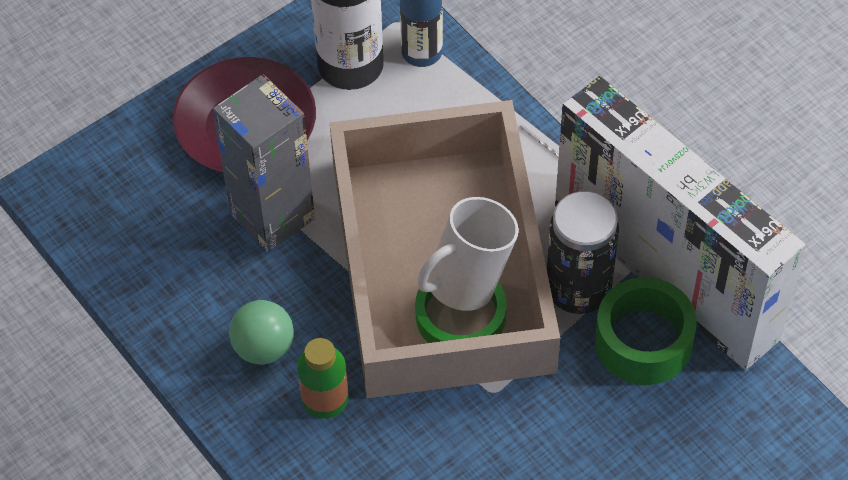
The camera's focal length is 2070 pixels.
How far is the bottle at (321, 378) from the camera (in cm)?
207.0
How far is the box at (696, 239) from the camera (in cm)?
211.2
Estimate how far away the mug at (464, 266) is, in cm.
214.3
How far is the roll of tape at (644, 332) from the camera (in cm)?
214.7
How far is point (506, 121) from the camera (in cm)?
224.0
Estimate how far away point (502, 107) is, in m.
2.250
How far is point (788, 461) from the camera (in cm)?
210.4
